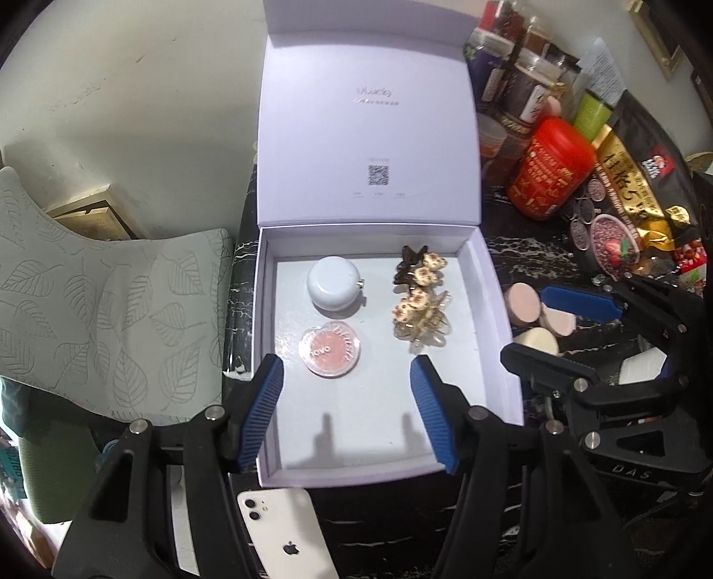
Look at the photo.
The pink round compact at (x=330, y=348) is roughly 5.6 cm across.
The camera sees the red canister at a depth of 25.3 cm.
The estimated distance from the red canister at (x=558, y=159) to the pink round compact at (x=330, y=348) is 36.9 cm.
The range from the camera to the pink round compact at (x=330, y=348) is 24.8 cm.
